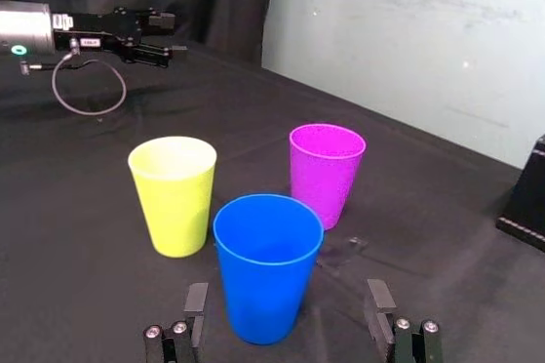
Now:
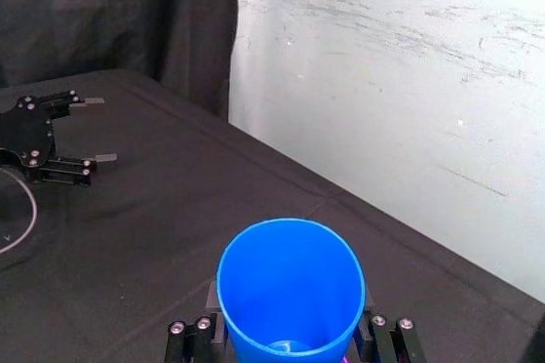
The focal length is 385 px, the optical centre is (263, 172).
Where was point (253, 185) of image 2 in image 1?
[287, 101]
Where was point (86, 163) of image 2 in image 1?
[165, 49]
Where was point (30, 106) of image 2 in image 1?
[123, 12]
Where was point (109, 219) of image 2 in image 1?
[173, 114]
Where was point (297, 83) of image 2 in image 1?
[322, 48]
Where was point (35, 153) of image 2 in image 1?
[130, 38]
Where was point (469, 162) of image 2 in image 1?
[474, 100]
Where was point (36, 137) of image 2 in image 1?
[130, 29]
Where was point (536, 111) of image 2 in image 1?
[530, 45]
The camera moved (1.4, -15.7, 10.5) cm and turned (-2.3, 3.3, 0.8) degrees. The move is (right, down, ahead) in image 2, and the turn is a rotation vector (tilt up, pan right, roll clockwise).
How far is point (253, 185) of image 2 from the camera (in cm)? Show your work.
Same point in image 1: (287, 101)
Lens distortion: small
Corrected for the turn = (287, 101) rotated by (2.3, -3.3, -0.8) degrees = (264, 85)
Disparity in y = 85 - 185 = -100 px
Pixels from centre = 85 - 172 = -87 px
Depth = (focal length * move down - pixels from centre * move ahead) / disparity = (385 * (-15.7) - (-87) * 10.5) / (-100) = (-6044.5 - (-913.5)) / (-100) = -5131 / (-100) = 51.3 cm
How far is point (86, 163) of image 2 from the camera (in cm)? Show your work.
Same point in image 1: (165, 49)
Lens distortion: small
Corrected for the turn = (165, 49) rotated by (2.3, -3.3, -0.8) degrees = (138, 31)
Disparity in y = 31 - 163 = -132 px
Pixels from centre = 31 - 172 = -141 px
Depth = (focal length * move down - pixels from centre * move ahead) / disparity = (385 * (-15.7) - (-141) * 10.5) / (-132) = (-6044.5 - (-1480.5)) / (-132) = -4564 / (-132) = 34.6 cm
